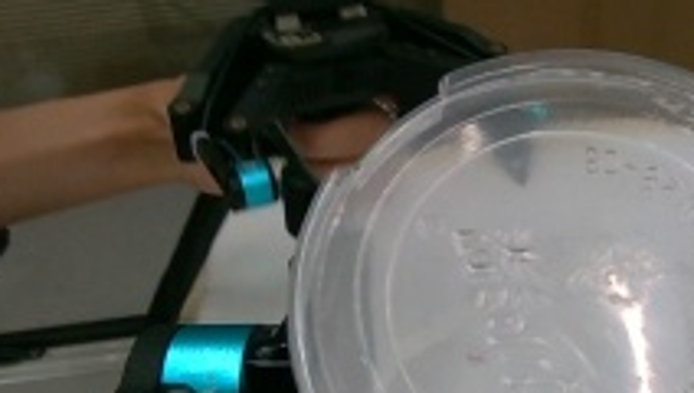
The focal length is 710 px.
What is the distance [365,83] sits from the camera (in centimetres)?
28.7

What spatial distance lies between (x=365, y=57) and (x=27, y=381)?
1.654m

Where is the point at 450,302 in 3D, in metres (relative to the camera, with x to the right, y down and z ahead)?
(0.012, 0.012, 0.078)

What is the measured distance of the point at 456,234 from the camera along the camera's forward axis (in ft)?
0.264

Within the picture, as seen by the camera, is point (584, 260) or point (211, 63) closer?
point (584, 260)

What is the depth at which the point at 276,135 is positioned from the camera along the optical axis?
0.245 meters

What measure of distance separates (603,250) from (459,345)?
0.020 metres

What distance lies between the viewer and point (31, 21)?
7.292 ft

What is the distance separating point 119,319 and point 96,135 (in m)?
1.523

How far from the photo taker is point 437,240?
81mm

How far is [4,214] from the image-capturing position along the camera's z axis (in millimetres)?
420

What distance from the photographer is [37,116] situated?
1.345ft

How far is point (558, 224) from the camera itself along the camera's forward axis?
0.261 feet

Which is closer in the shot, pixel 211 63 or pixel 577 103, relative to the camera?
pixel 577 103

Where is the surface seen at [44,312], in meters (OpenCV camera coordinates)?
(-0.762, 0.303, 1.947)

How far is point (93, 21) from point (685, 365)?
233.5 centimetres
